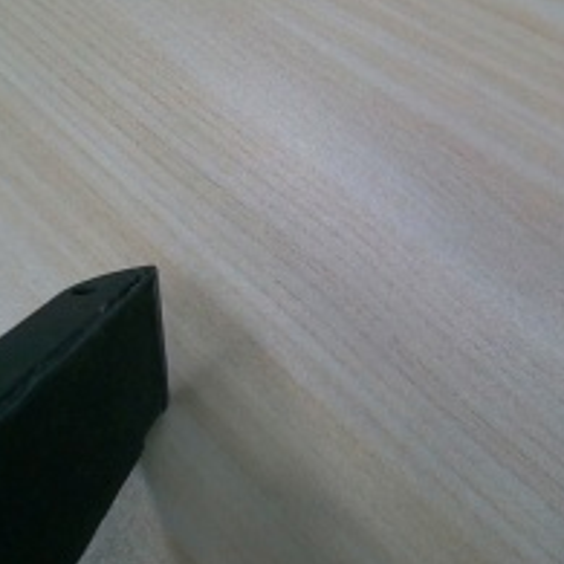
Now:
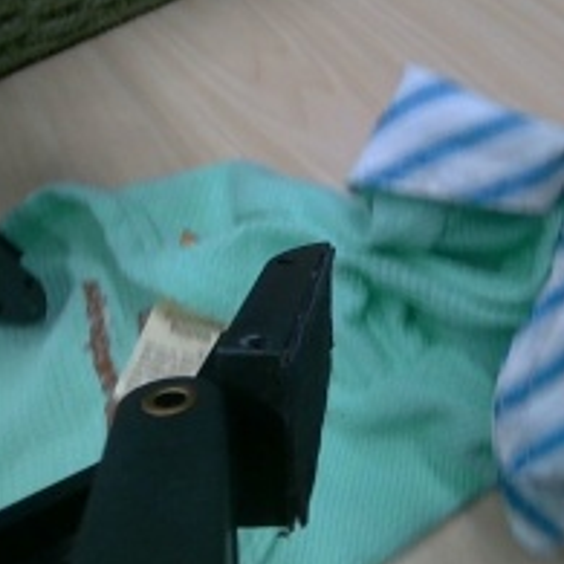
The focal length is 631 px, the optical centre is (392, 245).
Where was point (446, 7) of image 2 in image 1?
out of view
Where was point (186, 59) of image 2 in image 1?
out of view
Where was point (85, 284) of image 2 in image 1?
out of view
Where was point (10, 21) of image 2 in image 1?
out of view
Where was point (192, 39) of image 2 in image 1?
out of view
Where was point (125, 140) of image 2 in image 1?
out of view
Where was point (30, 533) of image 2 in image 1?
on the gripper
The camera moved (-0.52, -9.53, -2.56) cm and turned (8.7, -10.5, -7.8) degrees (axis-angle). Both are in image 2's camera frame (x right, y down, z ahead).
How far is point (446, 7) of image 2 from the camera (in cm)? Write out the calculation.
Match in image 1: out of view, so can't triangulate
Depth ≈ 30.5 cm
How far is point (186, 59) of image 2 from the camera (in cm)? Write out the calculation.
Match in image 1: out of view, so can't triangulate
Depth ≈ 29.8 cm
